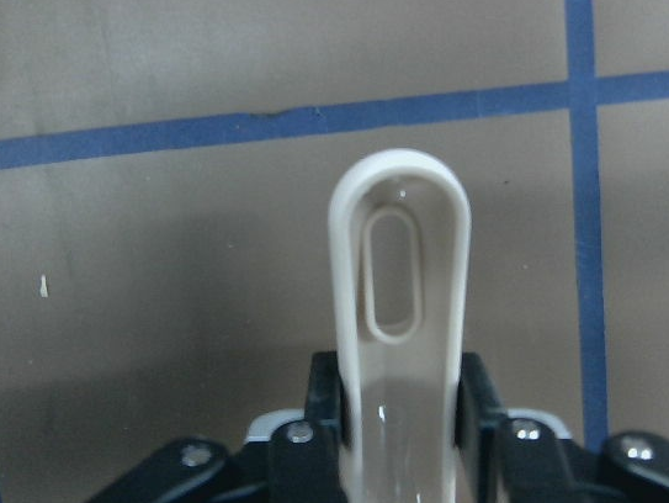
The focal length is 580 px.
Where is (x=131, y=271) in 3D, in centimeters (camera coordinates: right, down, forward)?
(-7.3, 0.7, 21.1)

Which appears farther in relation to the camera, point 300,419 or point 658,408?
point 658,408

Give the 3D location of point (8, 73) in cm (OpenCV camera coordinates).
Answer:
(-11.1, -6.1, 19.9)

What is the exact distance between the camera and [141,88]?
199mm

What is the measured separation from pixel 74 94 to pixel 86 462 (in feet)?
0.450

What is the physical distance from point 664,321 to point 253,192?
0.527 feet

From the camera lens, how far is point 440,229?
5.72 inches

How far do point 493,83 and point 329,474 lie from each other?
0.152 metres

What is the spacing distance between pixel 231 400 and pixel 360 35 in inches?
5.53

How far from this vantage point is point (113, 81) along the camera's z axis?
0.199 m

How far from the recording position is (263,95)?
0.199 meters

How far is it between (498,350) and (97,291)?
0.149 m

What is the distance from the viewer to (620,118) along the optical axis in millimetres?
199

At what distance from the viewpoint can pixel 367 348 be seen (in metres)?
0.156

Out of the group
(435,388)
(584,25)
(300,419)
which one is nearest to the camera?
(300,419)

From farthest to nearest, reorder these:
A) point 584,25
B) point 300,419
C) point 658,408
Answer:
point 658,408, point 584,25, point 300,419

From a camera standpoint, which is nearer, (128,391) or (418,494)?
(418,494)

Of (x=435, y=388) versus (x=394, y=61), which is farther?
(x=394, y=61)

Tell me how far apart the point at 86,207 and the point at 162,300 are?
42mm

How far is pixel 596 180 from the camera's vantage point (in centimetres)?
20.3

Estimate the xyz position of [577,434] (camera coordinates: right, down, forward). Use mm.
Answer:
(94, 71, 221)

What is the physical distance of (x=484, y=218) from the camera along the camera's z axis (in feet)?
0.677

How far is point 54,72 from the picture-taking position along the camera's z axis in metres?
0.199
